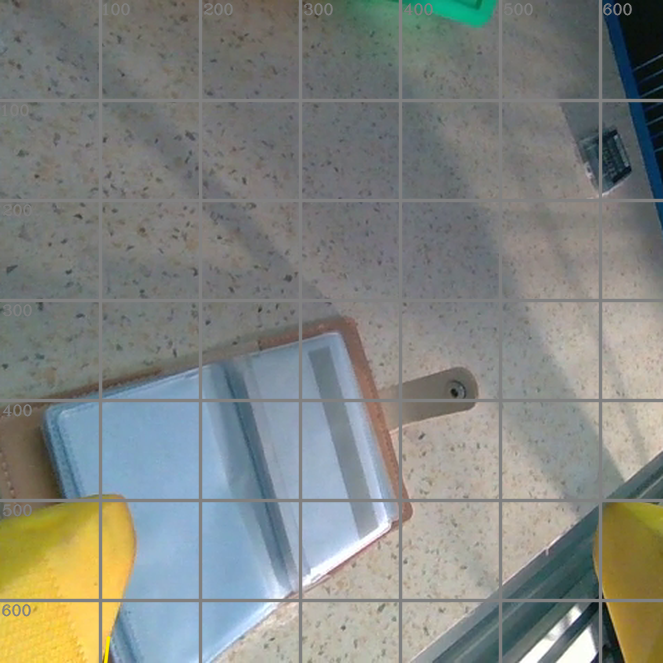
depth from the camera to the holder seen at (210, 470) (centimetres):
19.8
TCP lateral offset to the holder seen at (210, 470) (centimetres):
left by 5.6
